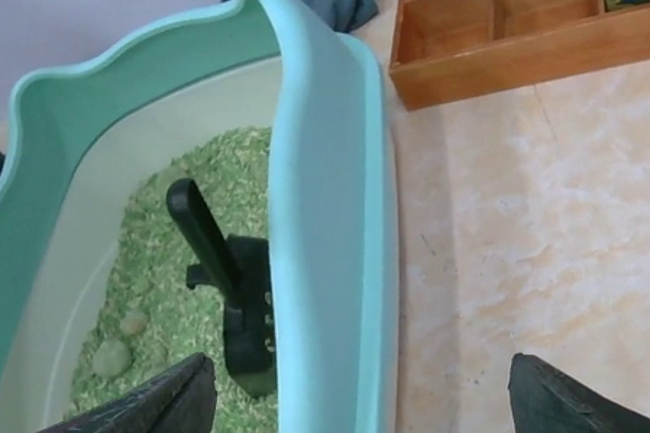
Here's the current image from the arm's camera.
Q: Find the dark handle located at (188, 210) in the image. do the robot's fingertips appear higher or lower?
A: lower
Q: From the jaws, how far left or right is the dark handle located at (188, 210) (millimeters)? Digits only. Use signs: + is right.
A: -83
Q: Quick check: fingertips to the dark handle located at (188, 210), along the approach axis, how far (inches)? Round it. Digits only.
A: 4
